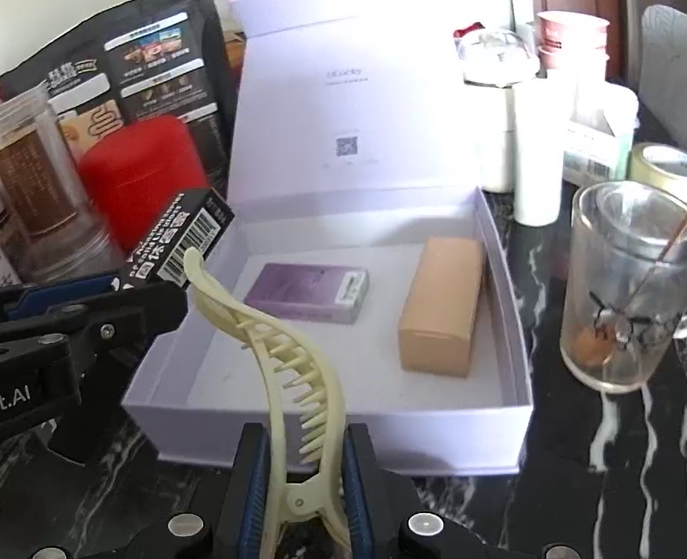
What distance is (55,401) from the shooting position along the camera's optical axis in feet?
0.293

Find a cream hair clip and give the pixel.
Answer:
(293, 381)

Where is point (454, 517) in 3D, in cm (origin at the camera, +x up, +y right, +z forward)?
(-12.2, 6.0, 21.0)

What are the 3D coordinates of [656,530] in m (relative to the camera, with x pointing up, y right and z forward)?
(-0.127, 0.172, 0.173)

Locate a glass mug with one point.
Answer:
[640, 285]

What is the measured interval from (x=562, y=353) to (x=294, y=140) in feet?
0.947

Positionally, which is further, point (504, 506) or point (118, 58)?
point (118, 58)

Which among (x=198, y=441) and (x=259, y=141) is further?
(x=259, y=141)

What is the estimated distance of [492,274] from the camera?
30.7 cm

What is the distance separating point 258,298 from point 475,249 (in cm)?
16.9

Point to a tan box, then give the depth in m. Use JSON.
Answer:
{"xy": [445, 315], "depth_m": 0.272}

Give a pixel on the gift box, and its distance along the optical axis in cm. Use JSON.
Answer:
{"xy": [450, 439], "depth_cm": 21.0}

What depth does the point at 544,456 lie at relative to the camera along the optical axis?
0.746 ft

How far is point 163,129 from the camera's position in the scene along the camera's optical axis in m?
0.336

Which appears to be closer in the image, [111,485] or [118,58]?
[111,485]

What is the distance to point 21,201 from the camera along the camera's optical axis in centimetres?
26.4

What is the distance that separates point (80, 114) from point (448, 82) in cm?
35.9

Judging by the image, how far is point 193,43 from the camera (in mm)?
387

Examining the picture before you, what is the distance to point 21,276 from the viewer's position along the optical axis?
0.906 feet

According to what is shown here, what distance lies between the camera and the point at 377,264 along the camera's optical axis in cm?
38.7

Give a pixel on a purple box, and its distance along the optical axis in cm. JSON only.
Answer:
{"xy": [308, 293], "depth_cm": 34.5}

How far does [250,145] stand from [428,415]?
1.028 ft
